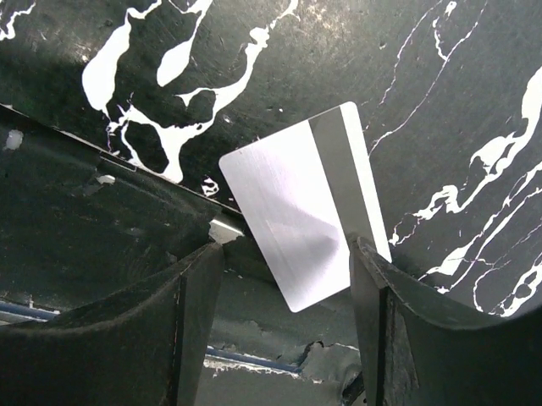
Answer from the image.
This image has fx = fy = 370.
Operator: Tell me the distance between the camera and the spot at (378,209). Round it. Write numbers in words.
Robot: Sixteen centimetres
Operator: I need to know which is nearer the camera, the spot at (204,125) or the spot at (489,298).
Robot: The spot at (204,125)
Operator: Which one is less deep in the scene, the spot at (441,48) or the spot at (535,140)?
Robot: The spot at (441,48)
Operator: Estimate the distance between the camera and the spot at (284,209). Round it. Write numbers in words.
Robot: Fourteen centimetres
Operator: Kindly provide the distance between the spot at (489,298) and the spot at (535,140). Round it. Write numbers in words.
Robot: Ten centimetres
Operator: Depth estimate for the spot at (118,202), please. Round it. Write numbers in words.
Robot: Thirteen centimetres
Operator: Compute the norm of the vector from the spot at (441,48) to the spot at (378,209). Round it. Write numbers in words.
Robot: Seven centimetres
